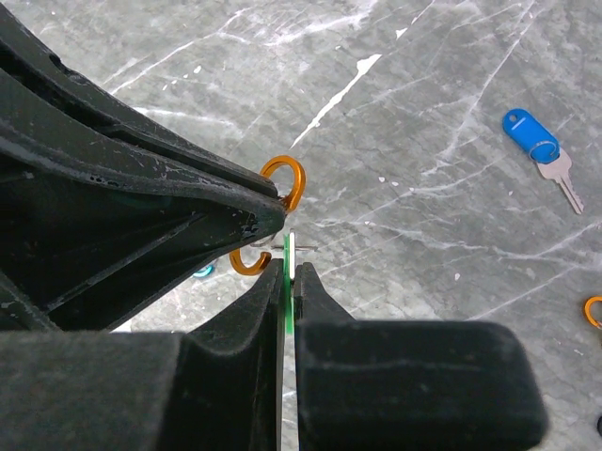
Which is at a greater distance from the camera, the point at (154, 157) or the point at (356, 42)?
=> the point at (356, 42)
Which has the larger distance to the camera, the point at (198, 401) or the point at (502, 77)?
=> the point at (502, 77)
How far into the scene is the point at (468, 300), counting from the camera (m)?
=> approx. 0.279 m
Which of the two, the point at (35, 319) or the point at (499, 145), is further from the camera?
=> the point at (499, 145)
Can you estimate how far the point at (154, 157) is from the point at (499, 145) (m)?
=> approx. 0.265 m
